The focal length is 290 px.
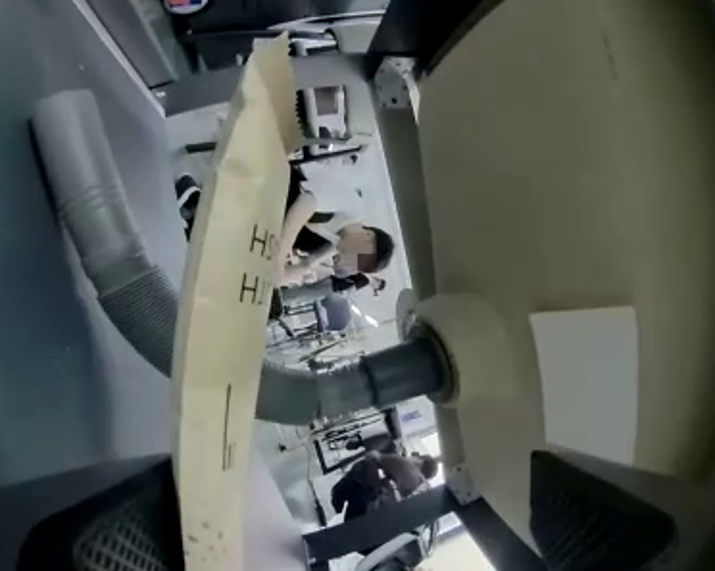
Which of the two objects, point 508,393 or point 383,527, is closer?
point 508,393

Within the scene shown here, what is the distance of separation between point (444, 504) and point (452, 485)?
35 millimetres

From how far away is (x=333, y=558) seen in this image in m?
0.33

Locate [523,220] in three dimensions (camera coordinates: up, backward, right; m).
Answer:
(0.043, -0.166, 0.103)

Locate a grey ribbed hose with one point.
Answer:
[104,229]

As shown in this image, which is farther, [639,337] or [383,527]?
[383,527]

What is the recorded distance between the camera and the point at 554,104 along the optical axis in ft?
0.41

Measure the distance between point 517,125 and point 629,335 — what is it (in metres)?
0.13

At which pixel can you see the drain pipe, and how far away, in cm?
(356, 381), 18.7 cm

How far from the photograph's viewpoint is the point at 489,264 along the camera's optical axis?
20.7 centimetres

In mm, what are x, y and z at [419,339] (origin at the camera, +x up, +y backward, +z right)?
(-39, -204, 45)

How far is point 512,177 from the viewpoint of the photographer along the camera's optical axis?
0.17 m

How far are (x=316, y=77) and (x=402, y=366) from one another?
346mm

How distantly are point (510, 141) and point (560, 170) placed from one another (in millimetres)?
43

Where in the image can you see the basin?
(585, 160)

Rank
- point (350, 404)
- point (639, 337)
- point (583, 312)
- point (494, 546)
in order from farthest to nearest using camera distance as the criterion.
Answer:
1. point (494, 546)
2. point (350, 404)
3. point (583, 312)
4. point (639, 337)

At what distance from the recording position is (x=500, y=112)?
0.16 meters

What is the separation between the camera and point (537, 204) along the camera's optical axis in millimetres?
153

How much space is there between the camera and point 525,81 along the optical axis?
139mm

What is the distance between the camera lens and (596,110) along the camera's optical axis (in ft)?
0.34
